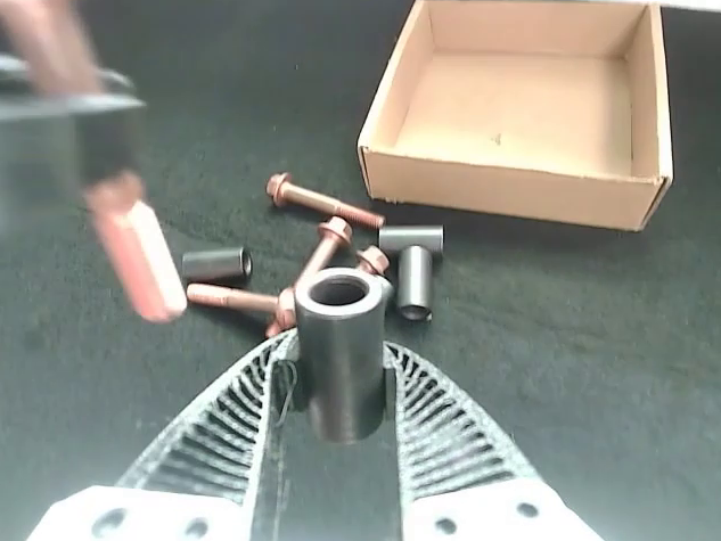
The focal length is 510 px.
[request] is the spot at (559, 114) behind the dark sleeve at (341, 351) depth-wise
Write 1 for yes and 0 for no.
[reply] 1
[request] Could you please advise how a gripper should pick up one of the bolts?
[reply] Grip it across the shank.
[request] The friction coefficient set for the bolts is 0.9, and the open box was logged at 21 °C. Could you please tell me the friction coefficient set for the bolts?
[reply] 0.9
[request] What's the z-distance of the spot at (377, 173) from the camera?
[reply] ~30.0 cm
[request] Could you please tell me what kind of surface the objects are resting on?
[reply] They are resting on a dark, cloth-like surface.
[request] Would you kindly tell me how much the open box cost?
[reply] I'm sorry, but the photo can't show what the box cost.
